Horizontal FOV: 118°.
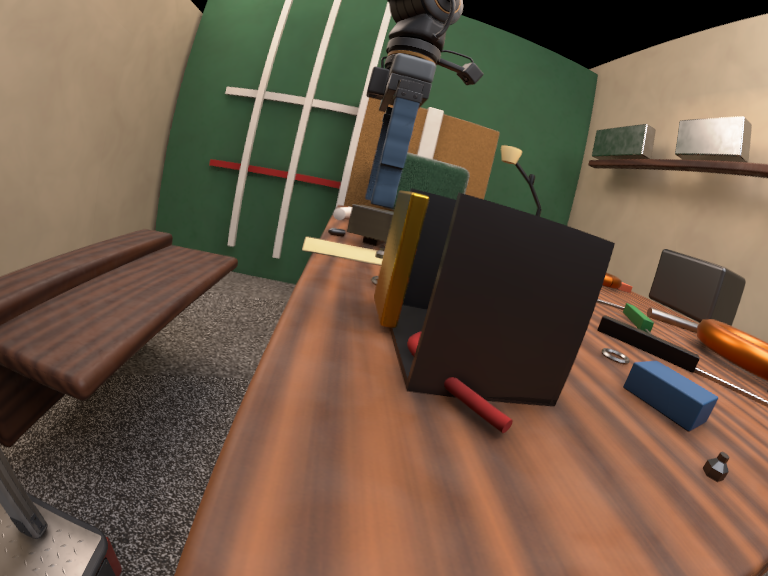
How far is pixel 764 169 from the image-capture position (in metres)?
1.021

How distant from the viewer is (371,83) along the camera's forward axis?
0.406 metres

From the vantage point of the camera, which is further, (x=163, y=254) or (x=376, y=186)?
(x=163, y=254)

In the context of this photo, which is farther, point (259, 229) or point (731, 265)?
point (259, 229)

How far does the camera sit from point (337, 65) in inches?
101.96

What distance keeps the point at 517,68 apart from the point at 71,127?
3313 millimetres

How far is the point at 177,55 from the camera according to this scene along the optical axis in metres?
2.273

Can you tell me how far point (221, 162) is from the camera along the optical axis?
266.9cm

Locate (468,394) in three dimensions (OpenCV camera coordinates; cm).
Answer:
(5.3, 6.7, 22.4)

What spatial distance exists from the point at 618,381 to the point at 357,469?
1.035 ft

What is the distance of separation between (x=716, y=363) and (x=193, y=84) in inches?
137.98

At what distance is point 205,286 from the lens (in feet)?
3.770

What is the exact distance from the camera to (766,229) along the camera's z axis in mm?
1158

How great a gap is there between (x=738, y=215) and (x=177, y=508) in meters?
2.748

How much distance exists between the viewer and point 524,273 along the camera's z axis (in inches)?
8.81

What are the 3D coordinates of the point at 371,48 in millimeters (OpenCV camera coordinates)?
(-100, -1923, 2572)

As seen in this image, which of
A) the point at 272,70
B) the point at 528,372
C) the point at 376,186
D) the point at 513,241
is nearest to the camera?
the point at 513,241

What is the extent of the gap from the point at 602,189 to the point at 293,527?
3.268 metres

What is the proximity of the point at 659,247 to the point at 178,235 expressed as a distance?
366.8 cm

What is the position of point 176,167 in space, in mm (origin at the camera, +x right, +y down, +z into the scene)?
(-1735, -1008, 2677)

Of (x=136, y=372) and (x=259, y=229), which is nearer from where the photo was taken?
(x=136, y=372)

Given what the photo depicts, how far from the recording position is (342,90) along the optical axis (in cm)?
265.4

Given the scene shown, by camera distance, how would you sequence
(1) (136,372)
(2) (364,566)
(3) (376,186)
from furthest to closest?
(1) (136,372)
(3) (376,186)
(2) (364,566)
